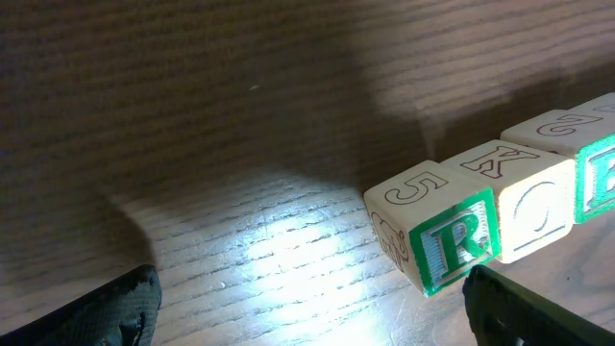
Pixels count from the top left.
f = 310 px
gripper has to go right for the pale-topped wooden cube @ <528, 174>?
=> yes
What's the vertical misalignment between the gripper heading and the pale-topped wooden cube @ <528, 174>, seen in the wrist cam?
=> 2.9 centimeters up relative to the gripper axis.
